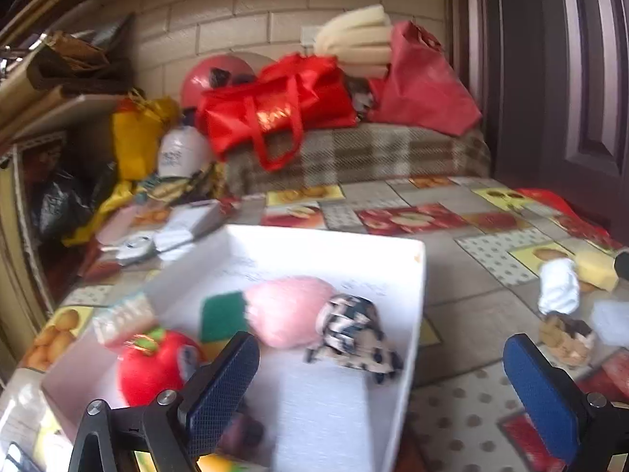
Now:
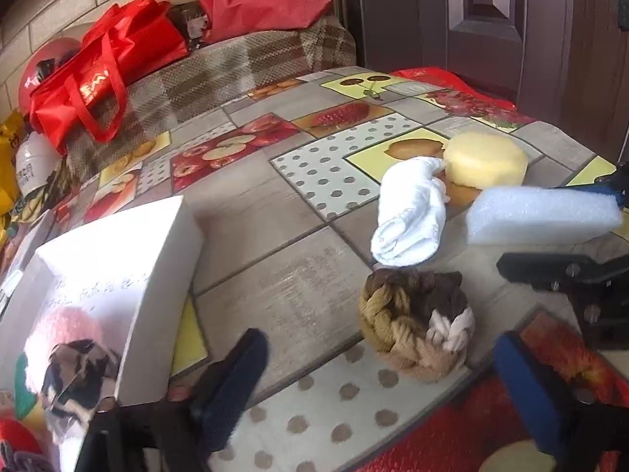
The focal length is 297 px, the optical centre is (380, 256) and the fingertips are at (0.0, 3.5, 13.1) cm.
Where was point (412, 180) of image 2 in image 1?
[564, 270]
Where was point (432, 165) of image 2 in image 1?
[573, 265]
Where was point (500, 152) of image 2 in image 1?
[607, 264]
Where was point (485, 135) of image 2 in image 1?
[596, 253]
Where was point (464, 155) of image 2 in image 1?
[586, 262]
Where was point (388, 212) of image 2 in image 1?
[549, 284]
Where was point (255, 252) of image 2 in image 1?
[463, 293]
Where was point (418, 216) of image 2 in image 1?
[568, 288]
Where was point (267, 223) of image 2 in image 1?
[467, 279]
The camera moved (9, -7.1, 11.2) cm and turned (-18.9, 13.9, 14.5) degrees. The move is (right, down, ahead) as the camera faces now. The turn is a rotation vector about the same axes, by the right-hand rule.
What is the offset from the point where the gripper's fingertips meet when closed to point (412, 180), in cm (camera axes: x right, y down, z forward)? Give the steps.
In image 1: (564, 270)
Lens distortion: too large to triangulate
Depth by eye ≈ 16.7 cm
Right of the camera = (x - centre x) * depth / focal length = (412 - 380) * 16.7 / 297 = 1.8 cm
Down from the camera = (y - centre y) * depth / focal length = (180 - 256) * 16.7 / 297 = -4.3 cm
Offset = (right, down, depth) - fingertips = (1.8, -4.3, 16.7) - (0.0, 3.5, 13.1) = (1.8, -7.8, 3.6) cm
Would the fingertips close on that exact spot? no
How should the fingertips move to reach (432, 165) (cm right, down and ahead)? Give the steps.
In image 1: (573, 265)
Lens distortion: too large to triangulate
Depth by eye ≈ 18.1 cm
Right of the camera ≈ 3.3 cm
Down from the camera ≈ -5.8 cm
Offset = (right, down, depth) - fingertips = (3.3, -5.8, 18.1) - (0.0, 3.5, 13.1) = (3.3, -9.3, 5.0) cm
Would the fingertips close on that exact spot? no
